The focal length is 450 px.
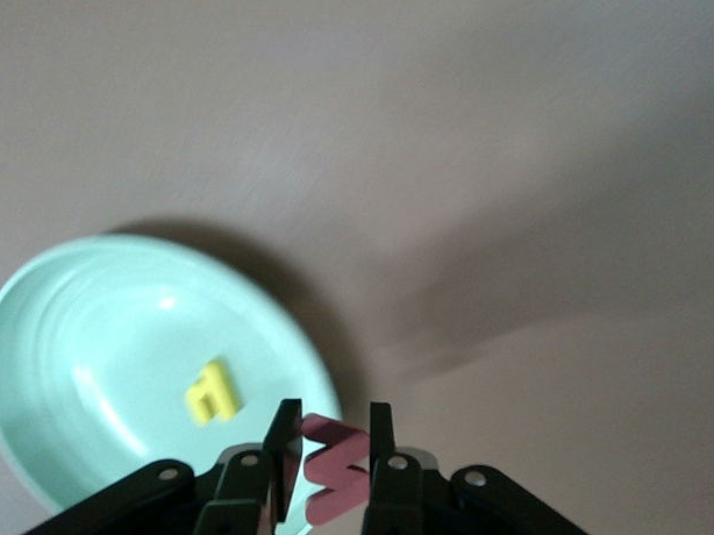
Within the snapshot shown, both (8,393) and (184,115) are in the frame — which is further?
(8,393)

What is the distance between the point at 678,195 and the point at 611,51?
6.5 centimetres

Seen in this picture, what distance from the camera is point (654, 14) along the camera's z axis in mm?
167

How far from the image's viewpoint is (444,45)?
0.182m

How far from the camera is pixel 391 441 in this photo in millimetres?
132

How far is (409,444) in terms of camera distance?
0.795ft

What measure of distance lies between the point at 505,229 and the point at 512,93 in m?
0.057

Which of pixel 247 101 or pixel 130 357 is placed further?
pixel 130 357

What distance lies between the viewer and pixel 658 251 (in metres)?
0.192

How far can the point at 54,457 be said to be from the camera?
26.6 centimetres

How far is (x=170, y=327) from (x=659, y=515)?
27.6 cm

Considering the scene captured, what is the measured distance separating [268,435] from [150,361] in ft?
0.470

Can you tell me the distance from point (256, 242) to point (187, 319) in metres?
0.057

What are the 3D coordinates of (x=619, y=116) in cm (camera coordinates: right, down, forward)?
(10.6, -6.1, 17.9)

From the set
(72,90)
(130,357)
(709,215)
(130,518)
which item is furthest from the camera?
(130,357)

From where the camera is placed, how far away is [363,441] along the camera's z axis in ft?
0.519

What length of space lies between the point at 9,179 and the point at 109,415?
140 mm

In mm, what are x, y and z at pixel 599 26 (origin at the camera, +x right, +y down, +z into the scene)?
(93, -93, 171)

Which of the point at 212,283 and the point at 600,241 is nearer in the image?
the point at 600,241

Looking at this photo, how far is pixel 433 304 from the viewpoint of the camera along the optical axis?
0.709 ft

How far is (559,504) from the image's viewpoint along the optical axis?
23.9 cm

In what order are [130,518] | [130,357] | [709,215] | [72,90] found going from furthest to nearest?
[130,357]
[72,90]
[709,215]
[130,518]

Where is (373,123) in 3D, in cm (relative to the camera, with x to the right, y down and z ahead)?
(0.7, -6.2, 19.5)
